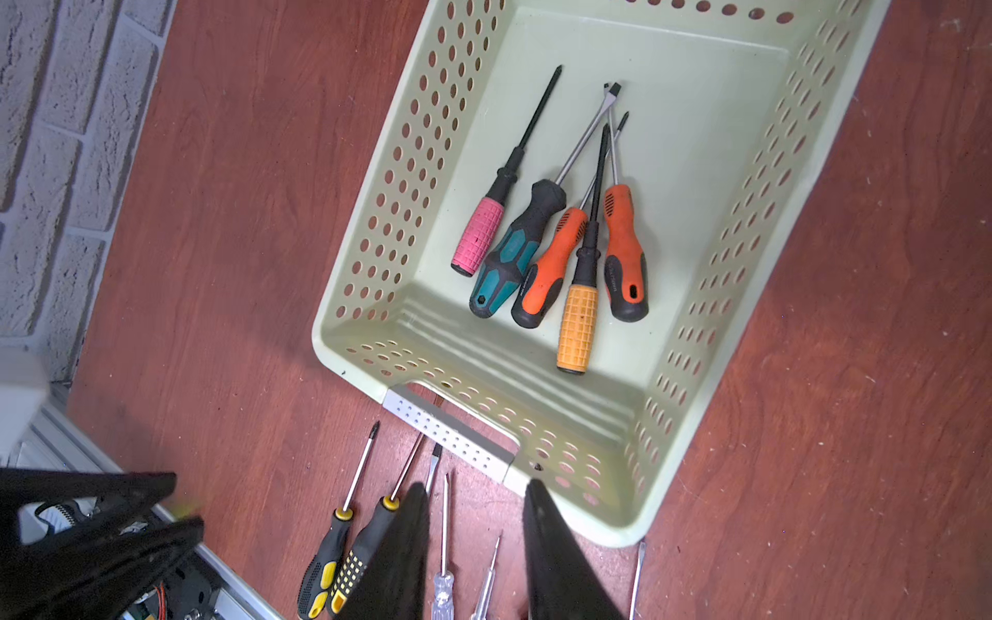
If every pixel's x were replaced by width minus x, which side would the yellow-black screwdriver at (318, 577) land on, right or left?
a) left b) right
-> b
Would a person facing the camera see the orange-handled flathead screwdriver at (539, 293) to the right of the yellow-black screwdriver at (318, 577)?
a) yes b) no
-> b
Zoomed in at the bottom of this image and scrolling up, which of the yellow-black screwdriver at (318, 577) or the orange-handled flathead screwdriver at (539, 293) comes into view first?
a) the yellow-black screwdriver b) the orange-handled flathead screwdriver
-> a
